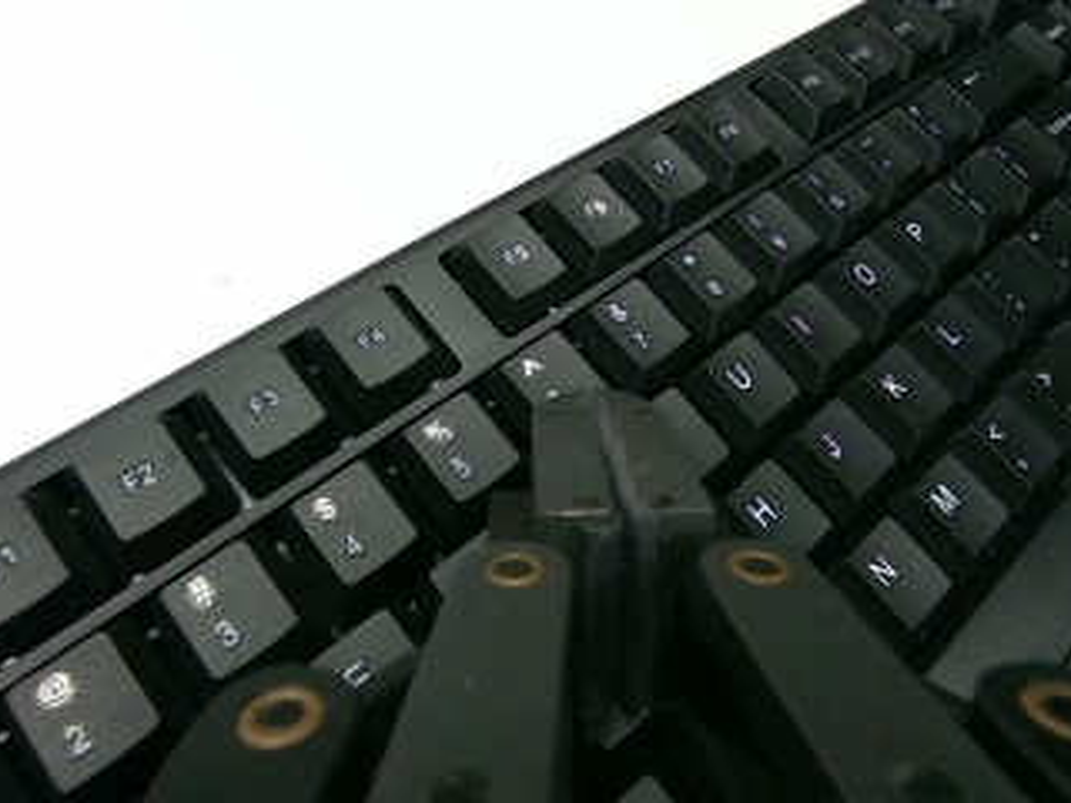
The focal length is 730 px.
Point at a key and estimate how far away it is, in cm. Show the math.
Location: (383, 359)
Edge pixels: (344, 309), (408, 399)
Apparent span = sqrt((408 - 344)**2 + (399 - 309)**2) = 110 px
Actual span ~ 1.7 cm
Distance = focal length * actual span / apparent span = 730 * 1.7 / 110 = 11.3 cm
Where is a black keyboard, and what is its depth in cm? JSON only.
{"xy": [888, 255], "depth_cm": 14.1}
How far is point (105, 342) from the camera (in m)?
0.129
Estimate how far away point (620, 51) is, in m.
0.188
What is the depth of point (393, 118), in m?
0.165
